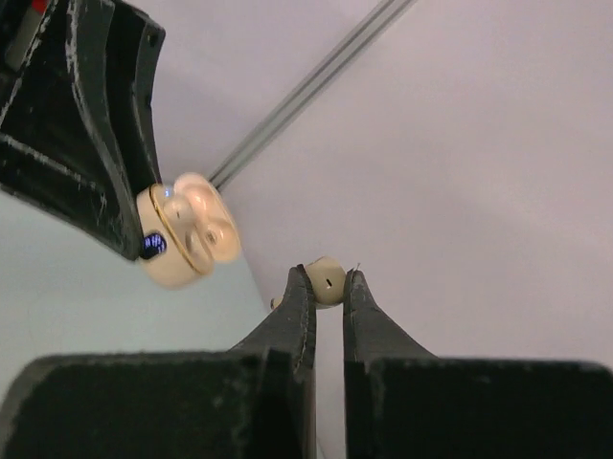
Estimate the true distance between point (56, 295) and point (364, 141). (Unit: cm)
52.0 cm
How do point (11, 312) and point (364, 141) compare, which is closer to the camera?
Point (11, 312)
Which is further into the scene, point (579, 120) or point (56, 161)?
Point (579, 120)
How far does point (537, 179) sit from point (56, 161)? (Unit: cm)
56.2 cm
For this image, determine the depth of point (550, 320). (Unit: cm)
52.2 cm
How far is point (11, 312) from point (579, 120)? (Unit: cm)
74.3 cm
